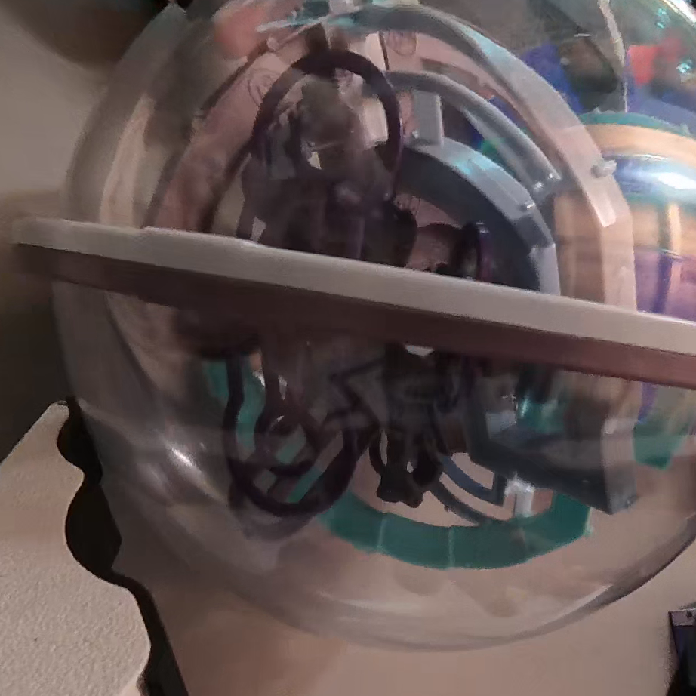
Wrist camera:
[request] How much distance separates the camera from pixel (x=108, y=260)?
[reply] ~3.3 in.
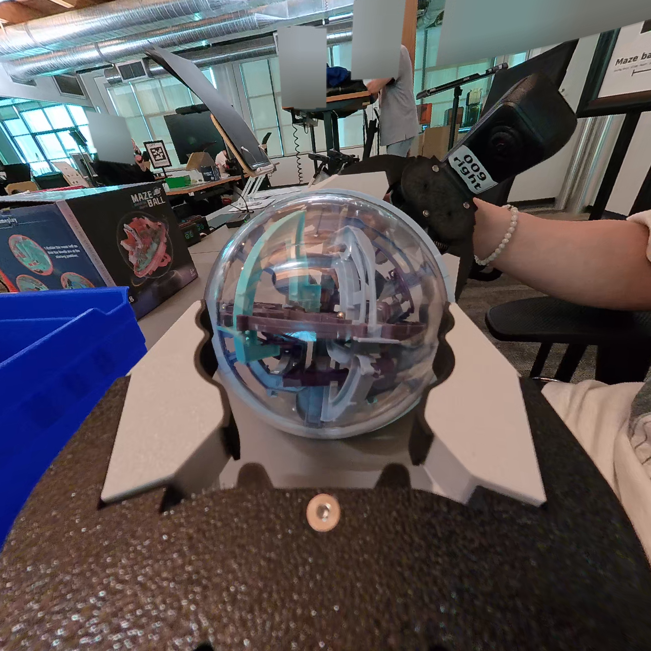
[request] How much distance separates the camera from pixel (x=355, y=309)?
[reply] ~4.9 in.
